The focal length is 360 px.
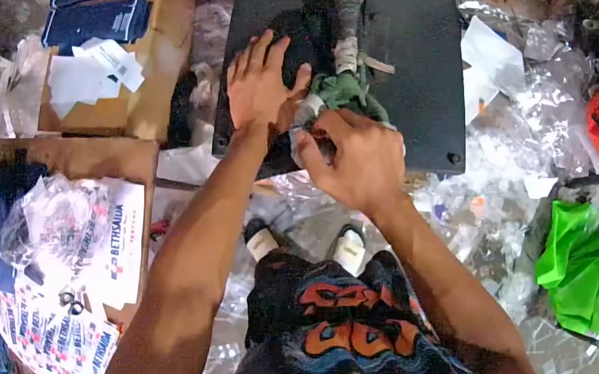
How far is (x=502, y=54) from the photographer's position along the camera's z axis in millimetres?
1390

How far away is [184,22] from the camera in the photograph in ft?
4.418

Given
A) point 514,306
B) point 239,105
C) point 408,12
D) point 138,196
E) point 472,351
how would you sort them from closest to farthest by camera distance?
point 472,351 → point 239,105 → point 408,12 → point 138,196 → point 514,306

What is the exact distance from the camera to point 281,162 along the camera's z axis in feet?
1.866

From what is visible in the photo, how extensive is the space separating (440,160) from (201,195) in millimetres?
365

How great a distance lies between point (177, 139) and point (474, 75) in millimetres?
1261

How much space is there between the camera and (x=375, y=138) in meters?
0.396

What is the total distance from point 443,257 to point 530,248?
4.290 ft

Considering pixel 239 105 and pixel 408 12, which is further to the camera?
pixel 408 12

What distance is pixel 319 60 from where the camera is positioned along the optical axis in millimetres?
505

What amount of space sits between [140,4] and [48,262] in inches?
28.02

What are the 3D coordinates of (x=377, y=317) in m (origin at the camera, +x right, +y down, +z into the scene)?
(0.102, 0.169, 0.437)

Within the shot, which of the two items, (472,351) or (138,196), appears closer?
(472,351)

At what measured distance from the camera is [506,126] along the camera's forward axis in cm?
132.2

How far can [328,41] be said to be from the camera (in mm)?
504

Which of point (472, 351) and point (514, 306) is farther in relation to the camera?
point (514, 306)

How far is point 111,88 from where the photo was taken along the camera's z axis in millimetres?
900

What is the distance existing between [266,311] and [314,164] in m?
0.247

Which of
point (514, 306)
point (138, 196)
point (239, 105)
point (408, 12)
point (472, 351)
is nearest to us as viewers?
point (472, 351)

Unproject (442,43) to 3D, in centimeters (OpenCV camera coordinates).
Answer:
(24.2, -24.7, 54.2)

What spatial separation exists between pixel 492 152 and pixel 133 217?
1352 mm

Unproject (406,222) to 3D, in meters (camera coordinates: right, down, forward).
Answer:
(0.120, 0.039, 0.391)

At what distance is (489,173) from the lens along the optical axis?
1.374m
